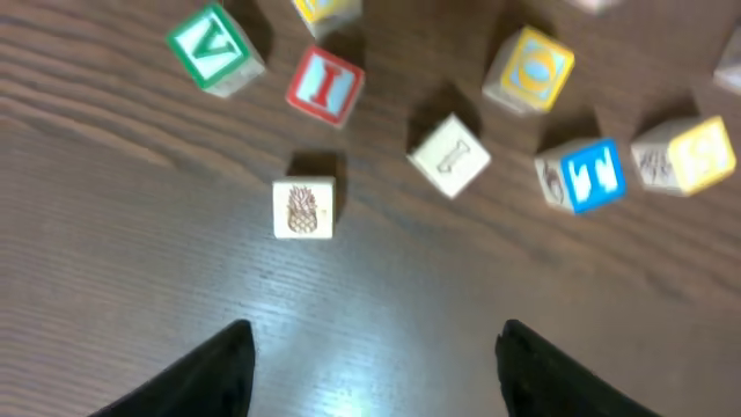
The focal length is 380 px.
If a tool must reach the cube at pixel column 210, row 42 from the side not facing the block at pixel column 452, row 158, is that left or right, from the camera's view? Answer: left
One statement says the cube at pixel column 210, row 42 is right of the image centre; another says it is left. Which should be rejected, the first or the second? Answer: the first
